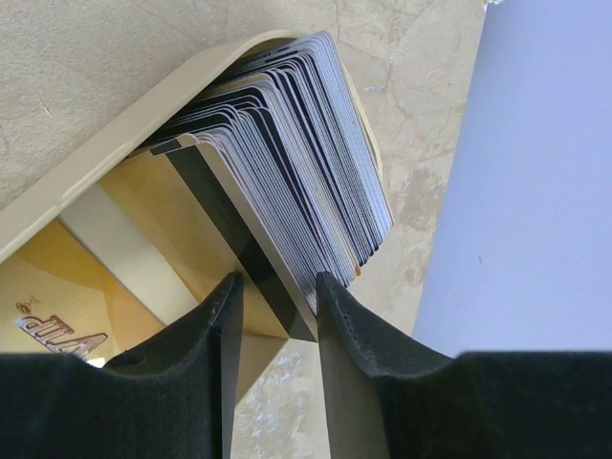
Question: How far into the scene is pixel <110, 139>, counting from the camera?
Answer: 12.6 centimetres

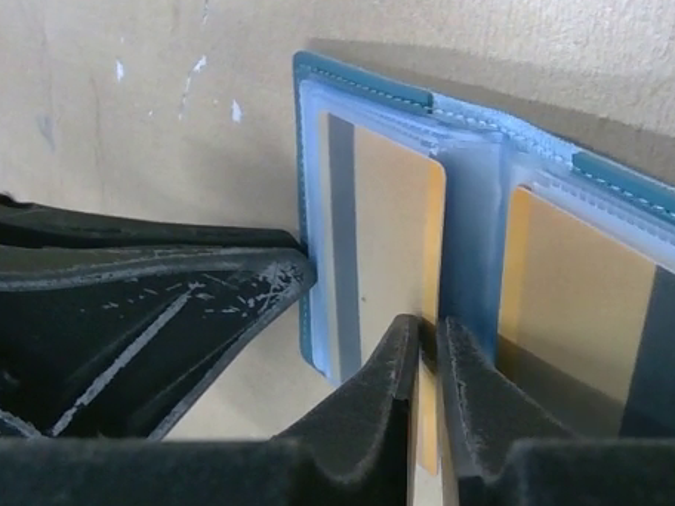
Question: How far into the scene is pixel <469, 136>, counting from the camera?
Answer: 13.5 centimetres

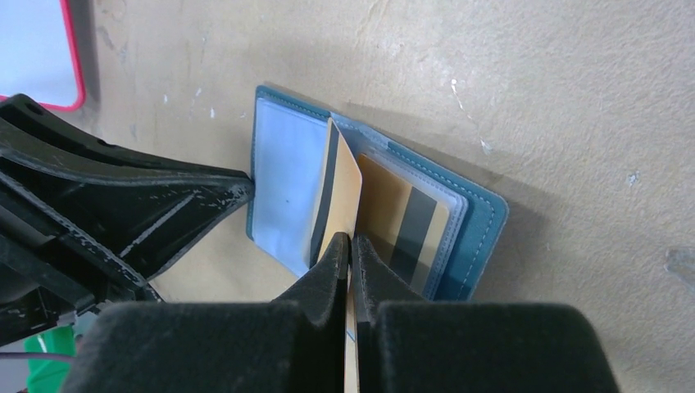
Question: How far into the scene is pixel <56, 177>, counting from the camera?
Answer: 15.8 centimetres

